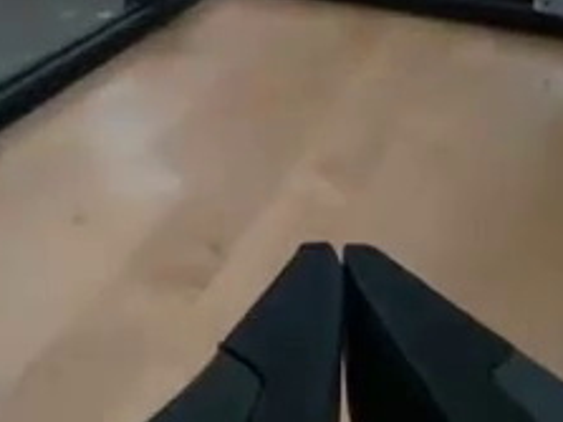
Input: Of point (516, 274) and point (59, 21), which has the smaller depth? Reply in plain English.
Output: When point (516, 274) and point (59, 21) are compared by distance to the camera, the closer is point (516, 274).
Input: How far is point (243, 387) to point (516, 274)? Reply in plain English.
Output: Measured point to point, point (243, 387) and point (516, 274) are 34.2 centimeters apart.
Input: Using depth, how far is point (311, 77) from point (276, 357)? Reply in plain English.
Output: The Euclidean distance from point (311, 77) to point (276, 357) measures 52.2 centimeters.
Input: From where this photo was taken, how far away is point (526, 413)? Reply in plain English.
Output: The camera depth at point (526, 413) is 6.4 centimeters.
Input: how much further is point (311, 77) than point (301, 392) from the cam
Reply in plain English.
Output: With point (301, 392) set to zero depth, point (311, 77) sits at 51.6 centimeters.
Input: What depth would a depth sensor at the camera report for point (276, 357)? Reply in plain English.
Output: Point (276, 357) sits 7.3 centimeters from the camera.
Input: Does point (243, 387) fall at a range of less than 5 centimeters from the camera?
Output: no
